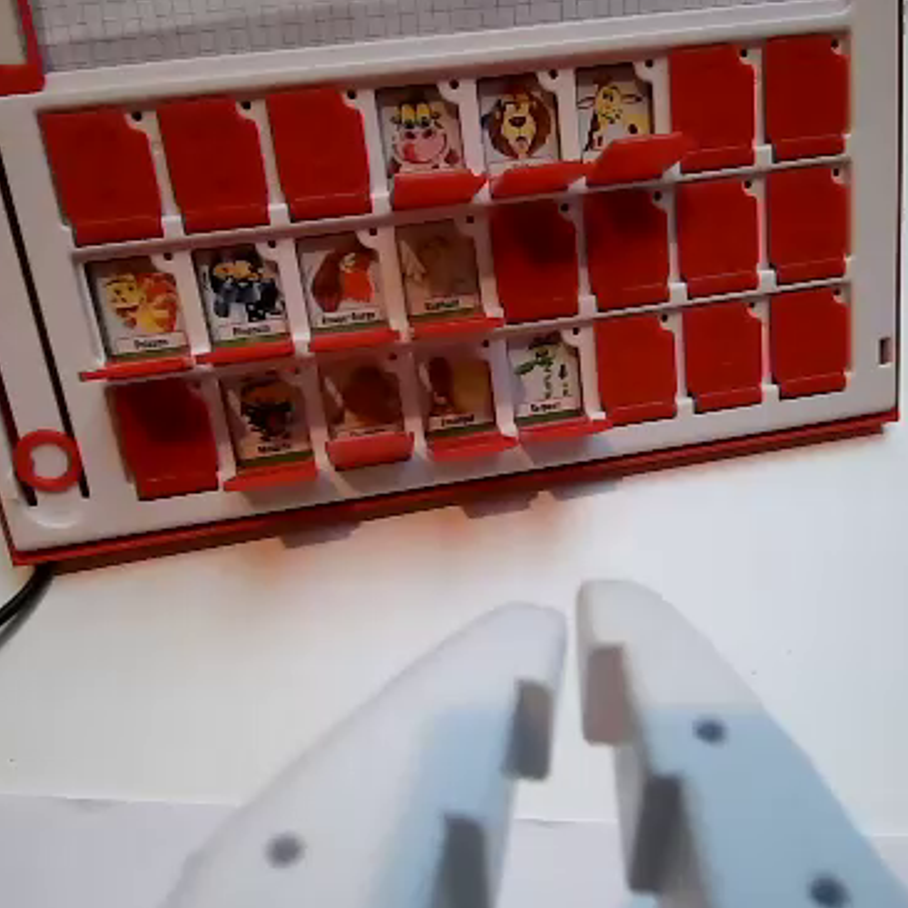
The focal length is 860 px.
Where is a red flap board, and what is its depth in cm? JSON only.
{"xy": [102, 164], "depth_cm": 24.9}
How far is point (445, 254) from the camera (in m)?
0.28
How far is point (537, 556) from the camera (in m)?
0.29
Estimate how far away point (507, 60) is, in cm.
26.1
